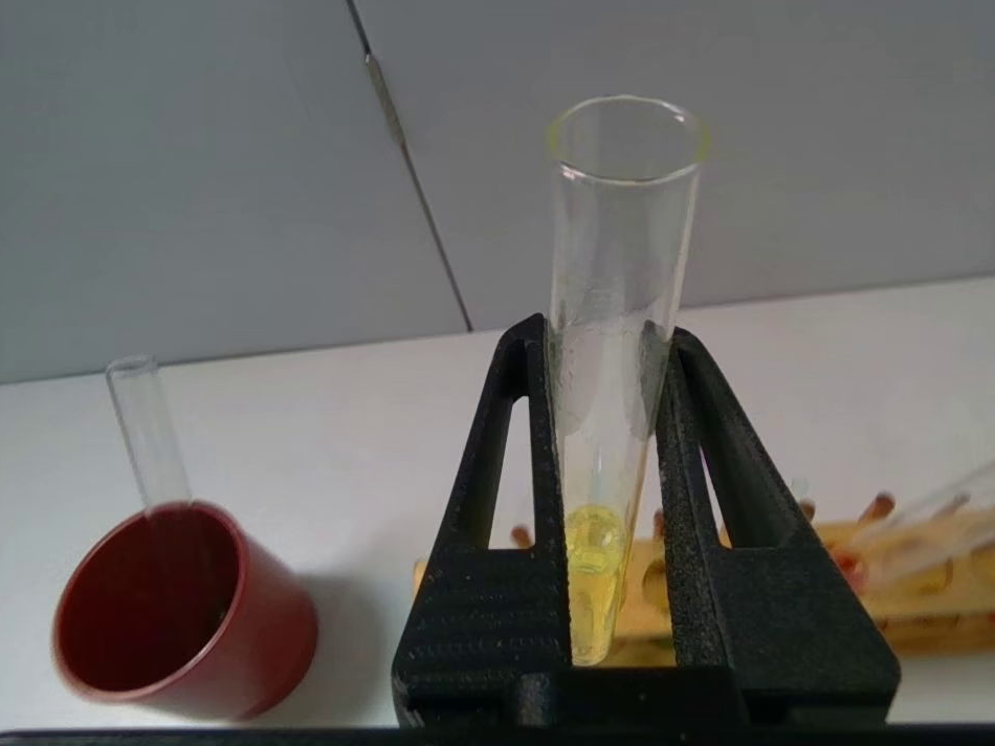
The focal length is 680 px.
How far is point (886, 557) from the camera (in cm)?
24.2
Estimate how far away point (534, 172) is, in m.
0.35
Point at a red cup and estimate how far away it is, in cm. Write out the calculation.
Location: (161, 653)
Edge pixels: (66, 587), (316, 629)
Size in pixels = √((316 - 66)² + (629 - 587)²) = 254 px
Actual size ≈ 10.9 cm
Depth = focal length · actual size / size in pixels = 680 · 10.9 / 254 = 29.2 cm
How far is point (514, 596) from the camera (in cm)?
7.6
